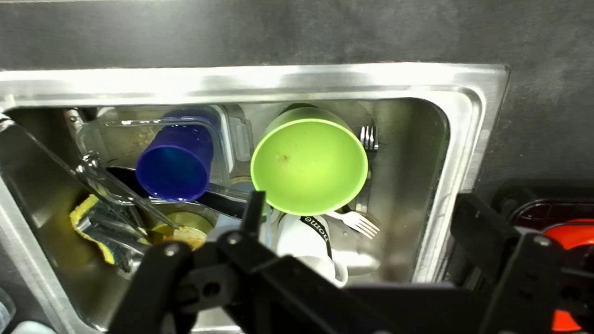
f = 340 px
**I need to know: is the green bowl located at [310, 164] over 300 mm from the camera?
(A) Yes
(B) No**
(A)

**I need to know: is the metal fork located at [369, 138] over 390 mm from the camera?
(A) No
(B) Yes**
(B)

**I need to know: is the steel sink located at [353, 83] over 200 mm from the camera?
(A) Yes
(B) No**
(A)

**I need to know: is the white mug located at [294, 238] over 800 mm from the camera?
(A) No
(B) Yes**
(A)

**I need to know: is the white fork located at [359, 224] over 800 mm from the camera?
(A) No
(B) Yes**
(A)

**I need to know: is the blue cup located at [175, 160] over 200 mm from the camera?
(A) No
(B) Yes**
(B)

